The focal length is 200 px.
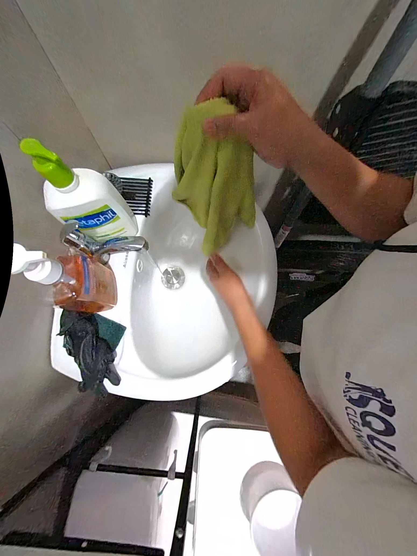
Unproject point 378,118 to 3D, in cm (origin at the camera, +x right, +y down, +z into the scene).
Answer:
(24.4, -22.9, 29.3)

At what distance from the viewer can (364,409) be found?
158mm

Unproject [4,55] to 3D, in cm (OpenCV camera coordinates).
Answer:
(-31.7, -34.6, 31.7)

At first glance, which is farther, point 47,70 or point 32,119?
point 32,119

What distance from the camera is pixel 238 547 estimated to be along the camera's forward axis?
63.4cm

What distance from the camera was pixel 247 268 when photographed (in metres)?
0.430

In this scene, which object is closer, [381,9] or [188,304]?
[381,9]

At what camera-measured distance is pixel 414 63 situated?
29.0cm

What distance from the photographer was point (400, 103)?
0.277m

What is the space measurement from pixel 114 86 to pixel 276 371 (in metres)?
0.532

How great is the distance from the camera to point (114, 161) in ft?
1.631

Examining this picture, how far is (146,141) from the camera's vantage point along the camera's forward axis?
0.451 metres

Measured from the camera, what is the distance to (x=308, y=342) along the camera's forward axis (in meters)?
0.312

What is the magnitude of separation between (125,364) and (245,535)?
793 mm

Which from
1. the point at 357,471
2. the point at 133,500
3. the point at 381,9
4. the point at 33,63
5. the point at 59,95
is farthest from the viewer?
the point at 133,500

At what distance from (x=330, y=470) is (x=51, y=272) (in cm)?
33.5

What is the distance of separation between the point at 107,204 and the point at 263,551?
857mm

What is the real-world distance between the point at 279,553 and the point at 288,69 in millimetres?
1033

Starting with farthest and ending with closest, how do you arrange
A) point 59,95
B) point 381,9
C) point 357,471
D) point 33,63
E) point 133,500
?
point 133,500 > point 59,95 > point 33,63 > point 381,9 > point 357,471

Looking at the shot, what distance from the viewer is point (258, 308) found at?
1.315ft

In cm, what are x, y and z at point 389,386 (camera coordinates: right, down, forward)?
(13.0, 7.8, 14.7)

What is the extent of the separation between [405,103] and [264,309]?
0.359 m

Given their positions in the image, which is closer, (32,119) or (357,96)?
(357,96)
